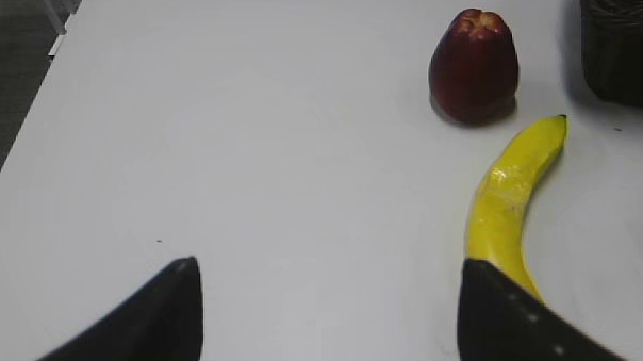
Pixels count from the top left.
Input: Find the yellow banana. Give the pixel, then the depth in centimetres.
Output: (508, 200), 35 cm
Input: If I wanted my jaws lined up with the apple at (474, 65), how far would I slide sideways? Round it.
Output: right 12 cm
